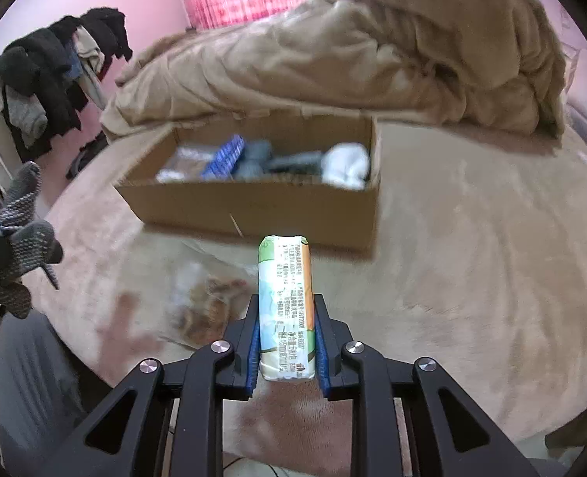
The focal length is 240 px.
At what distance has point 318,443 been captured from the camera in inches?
4.56

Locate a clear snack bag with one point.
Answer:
(208,299)

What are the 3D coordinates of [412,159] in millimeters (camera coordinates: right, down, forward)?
(151, -99, 266)

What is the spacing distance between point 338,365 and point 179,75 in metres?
0.581

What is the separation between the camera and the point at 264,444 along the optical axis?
12.0 centimetres

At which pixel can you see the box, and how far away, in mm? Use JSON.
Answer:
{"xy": [259, 205], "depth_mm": 171}

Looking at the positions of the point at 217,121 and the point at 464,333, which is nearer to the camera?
the point at 464,333

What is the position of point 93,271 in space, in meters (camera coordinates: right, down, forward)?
(-0.253, 0.042, 0.225)

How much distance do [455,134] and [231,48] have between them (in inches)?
17.22

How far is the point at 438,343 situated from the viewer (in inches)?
5.38

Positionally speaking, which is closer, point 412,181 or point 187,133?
point 412,181

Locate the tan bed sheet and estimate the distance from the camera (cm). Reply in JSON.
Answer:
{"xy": [465, 256], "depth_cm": 17.1}

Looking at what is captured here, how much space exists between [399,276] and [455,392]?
0.428 feet

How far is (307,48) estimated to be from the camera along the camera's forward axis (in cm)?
29.0

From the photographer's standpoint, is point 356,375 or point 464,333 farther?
point 464,333

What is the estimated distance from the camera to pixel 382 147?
11.53 inches

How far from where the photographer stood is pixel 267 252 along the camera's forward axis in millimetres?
103

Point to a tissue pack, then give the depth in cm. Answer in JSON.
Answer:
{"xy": [286, 295], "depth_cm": 9.5}

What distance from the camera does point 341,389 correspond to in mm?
65

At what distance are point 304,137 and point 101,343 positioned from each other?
309 mm

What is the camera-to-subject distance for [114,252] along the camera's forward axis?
0.235m
